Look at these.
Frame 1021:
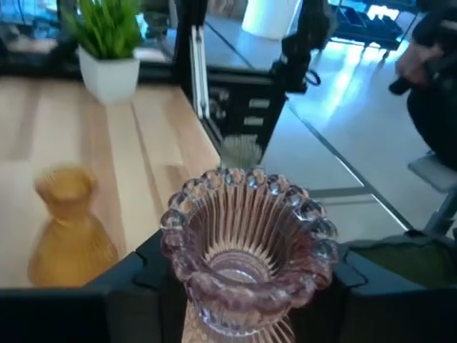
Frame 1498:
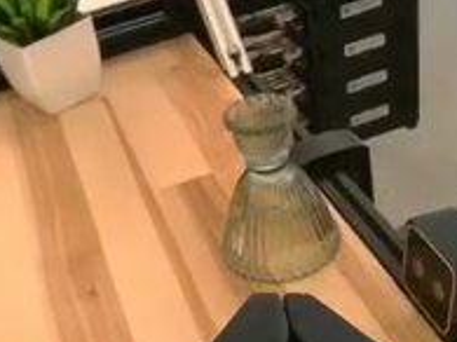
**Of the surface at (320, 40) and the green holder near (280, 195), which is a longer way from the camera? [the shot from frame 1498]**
The surface at (320, 40).

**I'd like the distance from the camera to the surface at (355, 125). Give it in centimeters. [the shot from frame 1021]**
326.3 cm.

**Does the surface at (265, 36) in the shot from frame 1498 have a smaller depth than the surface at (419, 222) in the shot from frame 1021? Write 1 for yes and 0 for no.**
1

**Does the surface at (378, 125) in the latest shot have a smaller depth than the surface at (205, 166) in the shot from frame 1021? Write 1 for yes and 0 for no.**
0

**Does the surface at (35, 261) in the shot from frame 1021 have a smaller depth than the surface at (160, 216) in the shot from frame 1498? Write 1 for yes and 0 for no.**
1

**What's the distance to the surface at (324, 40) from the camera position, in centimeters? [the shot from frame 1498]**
88.2 cm.

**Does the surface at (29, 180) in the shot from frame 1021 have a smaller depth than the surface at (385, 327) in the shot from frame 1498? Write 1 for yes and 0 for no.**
1

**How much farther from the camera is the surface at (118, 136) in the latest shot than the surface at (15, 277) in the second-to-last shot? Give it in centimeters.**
40.5 cm.

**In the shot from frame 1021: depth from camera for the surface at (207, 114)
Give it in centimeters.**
58.5 cm.

